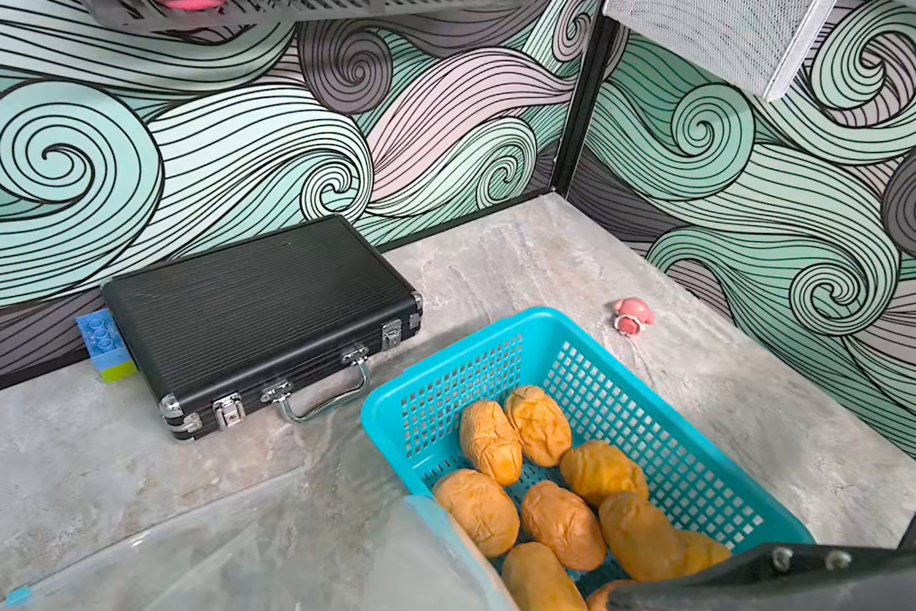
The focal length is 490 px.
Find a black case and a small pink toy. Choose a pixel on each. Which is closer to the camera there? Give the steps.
Black case: pixel (244, 320), depth ~ 53.6 cm
Small pink toy: pixel (633, 313), depth ~ 72.4 cm
Compare the depths: 53.6 < 72.4
Closer to the camera: black case
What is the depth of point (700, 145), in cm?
76.4
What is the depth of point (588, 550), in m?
0.455
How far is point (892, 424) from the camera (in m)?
0.713
